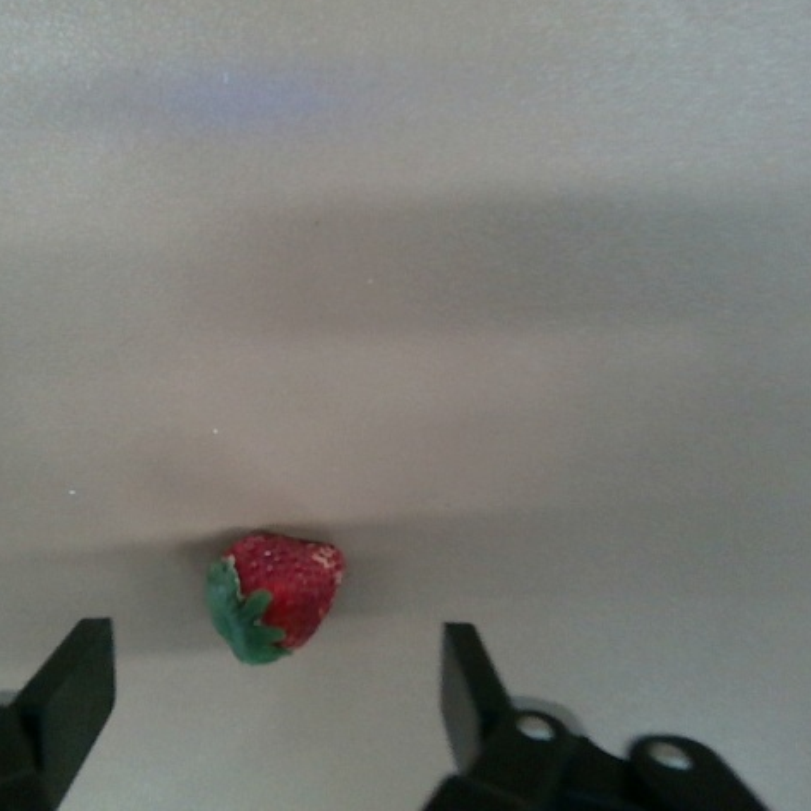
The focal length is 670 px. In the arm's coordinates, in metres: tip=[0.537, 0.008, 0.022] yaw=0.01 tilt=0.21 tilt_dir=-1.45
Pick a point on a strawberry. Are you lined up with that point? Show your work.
Strawberry: pixel (275, 583)
Spot straight below the gripper: (283, 641)
Offset right in the picture ≈ -0.002 m
Offset up in the picture ≈ 0.013 m
Picture right, in the arm's axes = (cos(yaw), sin(yaw)) = (cos(0.01), sin(0.01)) = (1.000, 0.010)
Picture up, in the arm's axes = (-sin(yaw), cos(yaw)) = (-0.010, 1.000)
Move = offset right · picture right + offset up · picture up = -0.002 · (1.000, 0.010) + 0.013 · (-0.010, 1.000) = (-0.002, 0.013) m
Goal = tip + move = (0.537, 0.008) + (-0.002, 0.013) = (0.535, 0.021) m
Length of the move = √((-0.002)² + 0.013²) = 0.013 m
Lined up (within 0.02 m)? 0.013 < 0.02, so yes
